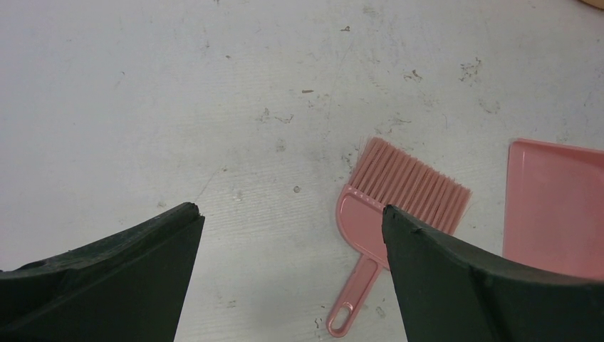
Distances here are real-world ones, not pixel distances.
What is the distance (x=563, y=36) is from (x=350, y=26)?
262mm

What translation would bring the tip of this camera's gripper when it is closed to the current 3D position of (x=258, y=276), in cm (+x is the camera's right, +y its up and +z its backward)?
(-3.6, -8.2, -14.9)

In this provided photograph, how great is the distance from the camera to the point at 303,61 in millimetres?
347

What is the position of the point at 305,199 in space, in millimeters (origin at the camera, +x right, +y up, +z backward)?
(5, -25, -316)

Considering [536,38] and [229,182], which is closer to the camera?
[229,182]

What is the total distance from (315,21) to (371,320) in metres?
0.329

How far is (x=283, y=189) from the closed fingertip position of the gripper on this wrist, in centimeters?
16.8

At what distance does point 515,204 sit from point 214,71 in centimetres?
35.5

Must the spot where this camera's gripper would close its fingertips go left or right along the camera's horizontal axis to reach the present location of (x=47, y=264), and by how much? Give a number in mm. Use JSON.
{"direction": "left", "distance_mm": 59}

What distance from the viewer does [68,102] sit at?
325 mm

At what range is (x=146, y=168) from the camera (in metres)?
0.314

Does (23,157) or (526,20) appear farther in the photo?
(526,20)

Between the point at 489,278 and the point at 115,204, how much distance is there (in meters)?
0.329

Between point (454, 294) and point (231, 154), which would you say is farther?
point (231, 154)

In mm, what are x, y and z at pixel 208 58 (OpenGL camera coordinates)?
(-102, 129, -342)

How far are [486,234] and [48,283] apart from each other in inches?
13.98

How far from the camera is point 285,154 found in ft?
1.064

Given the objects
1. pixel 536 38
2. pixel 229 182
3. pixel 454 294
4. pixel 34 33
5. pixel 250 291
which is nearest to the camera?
pixel 454 294

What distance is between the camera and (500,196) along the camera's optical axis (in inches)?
12.83

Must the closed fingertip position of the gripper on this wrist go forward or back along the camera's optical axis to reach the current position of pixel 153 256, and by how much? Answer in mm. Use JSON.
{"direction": "back", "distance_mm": 47}

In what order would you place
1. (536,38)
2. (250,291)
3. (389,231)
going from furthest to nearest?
(536,38) > (250,291) > (389,231)

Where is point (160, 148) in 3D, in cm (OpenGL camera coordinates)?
(-14.5, 2.7, -31.9)

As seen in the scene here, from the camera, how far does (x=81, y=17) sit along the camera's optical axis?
346 mm

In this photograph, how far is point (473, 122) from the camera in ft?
1.122

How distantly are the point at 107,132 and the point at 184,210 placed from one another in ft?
0.824

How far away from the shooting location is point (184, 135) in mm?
323

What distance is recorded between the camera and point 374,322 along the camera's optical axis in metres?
0.294
